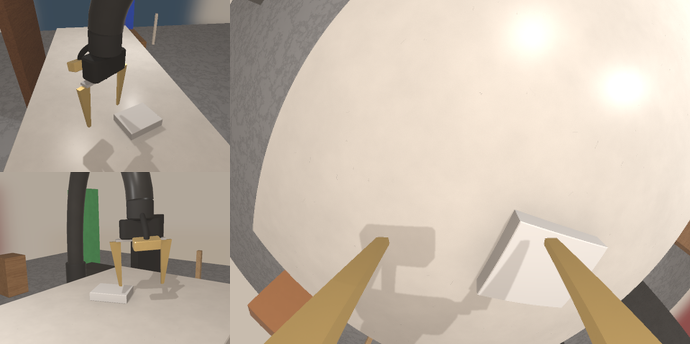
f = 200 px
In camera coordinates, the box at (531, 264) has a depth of 15.8 cm.
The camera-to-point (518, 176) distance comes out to 16.6 cm.
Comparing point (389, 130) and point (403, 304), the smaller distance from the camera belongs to point (389, 130).
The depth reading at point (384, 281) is 20.4 cm.
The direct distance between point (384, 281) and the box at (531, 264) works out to 16.9 cm.
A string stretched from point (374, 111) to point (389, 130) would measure 2.3 cm.
